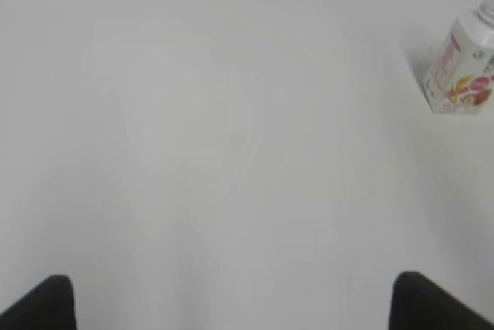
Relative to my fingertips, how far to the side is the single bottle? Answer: Approximately 20.1 centimeters right.
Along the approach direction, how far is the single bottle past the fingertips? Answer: Approx. 31.1 centimeters.
